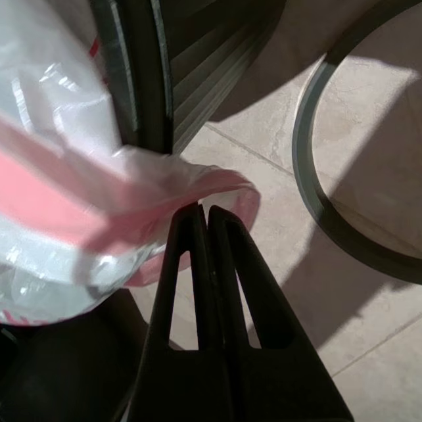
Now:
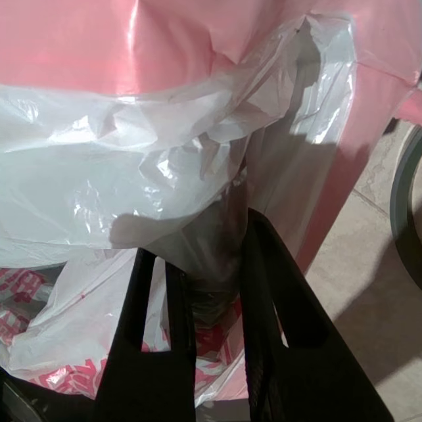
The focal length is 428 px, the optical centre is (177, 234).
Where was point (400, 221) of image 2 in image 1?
[306, 182]
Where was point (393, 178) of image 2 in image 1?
[292, 142]
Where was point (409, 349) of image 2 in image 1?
[336, 300]
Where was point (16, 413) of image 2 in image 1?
out of view
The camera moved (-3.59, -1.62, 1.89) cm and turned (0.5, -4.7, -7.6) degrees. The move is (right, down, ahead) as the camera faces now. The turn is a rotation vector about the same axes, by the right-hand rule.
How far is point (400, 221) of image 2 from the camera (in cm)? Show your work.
Same point in image 1: (306, 182)
Lens distortion: small
Without the rotation = (306, 182) rotated by (-0.5, 4.7, 7.6) degrees = (351, 205)
Shift in x = 351 - 400 = -49 px
Pixels from centre = 351 - 177 = 174 px
Depth = (focal length × move right - pixels from centre × move ahead) / shift = (428 × (-3.59) - 174 × 1.89) / (-49) = (-1536.52 - 328.86) / (-49) = -1865.38 / (-49) = 38.1 cm
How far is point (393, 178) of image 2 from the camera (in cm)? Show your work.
Same point in image 1: (292, 142)
Lens distortion: small
Without the rotation = (292, 142) rotated by (-0.5, 4.7, 7.6) degrees = (342, 162)
Shift in x = 342 - 393 = -51 px
Pixels from centre = 342 - 177 = 165 px
Depth = (focal length × move right - pixels from centre × move ahead) / shift = (428 × (-3.59) - 165 × 1.89) / (-51) = (-1536.52 - 311.85) / (-51) = -1848.37 / (-51) = 36.2 cm
